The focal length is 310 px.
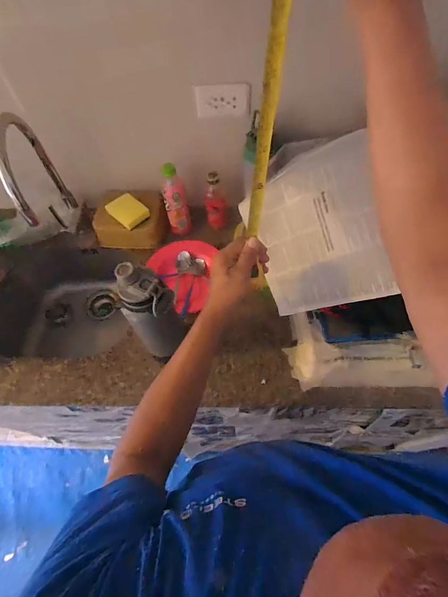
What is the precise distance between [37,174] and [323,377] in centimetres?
94.4

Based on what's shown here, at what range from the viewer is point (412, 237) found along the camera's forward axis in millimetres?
293

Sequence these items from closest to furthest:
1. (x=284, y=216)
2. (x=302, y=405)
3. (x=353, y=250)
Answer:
(x=353, y=250) → (x=284, y=216) → (x=302, y=405)

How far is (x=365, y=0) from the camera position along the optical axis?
0.237m

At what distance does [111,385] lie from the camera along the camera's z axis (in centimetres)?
70.2

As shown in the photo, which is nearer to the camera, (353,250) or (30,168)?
(353,250)

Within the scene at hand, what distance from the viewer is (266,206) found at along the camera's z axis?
0.667m

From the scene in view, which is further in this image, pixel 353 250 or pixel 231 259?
pixel 353 250

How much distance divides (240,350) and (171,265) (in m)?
0.300

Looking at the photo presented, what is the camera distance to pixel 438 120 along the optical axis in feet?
0.864

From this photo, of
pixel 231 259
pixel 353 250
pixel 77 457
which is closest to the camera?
pixel 231 259

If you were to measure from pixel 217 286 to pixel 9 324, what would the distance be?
2.467 ft

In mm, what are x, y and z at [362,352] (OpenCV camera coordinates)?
(301, 118, 683)

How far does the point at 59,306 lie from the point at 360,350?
89.5 cm

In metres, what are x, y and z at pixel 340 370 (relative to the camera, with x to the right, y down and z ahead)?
(0.257, 0.160, 0.692)

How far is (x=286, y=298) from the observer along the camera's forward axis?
694 mm

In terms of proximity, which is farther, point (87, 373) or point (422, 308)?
point (87, 373)

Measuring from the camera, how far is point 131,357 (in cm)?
73.7

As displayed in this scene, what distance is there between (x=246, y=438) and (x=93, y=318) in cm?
67.7

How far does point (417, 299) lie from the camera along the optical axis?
303mm

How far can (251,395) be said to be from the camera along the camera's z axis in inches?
27.09

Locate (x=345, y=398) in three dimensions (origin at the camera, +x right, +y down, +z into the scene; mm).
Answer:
(276, 226, 711)

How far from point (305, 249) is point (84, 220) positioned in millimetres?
674
